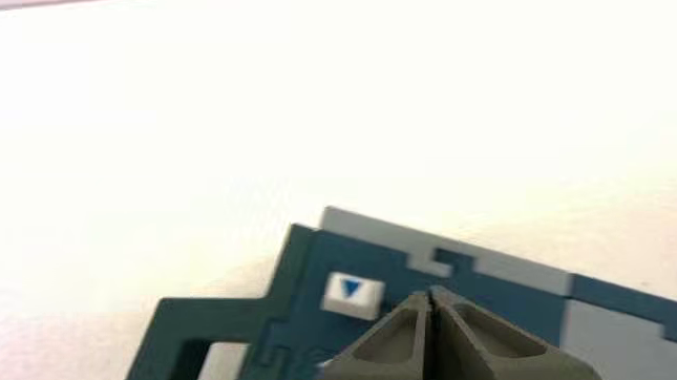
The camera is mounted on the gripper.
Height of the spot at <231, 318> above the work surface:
87 millimeters.
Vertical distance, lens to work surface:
256 millimeters.
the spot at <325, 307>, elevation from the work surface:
90 millimeters.
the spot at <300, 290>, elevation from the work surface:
87 millimeters.
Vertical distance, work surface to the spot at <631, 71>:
0 millimeters.
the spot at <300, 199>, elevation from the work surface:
0 millimeters.
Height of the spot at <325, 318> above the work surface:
87 millimeters.
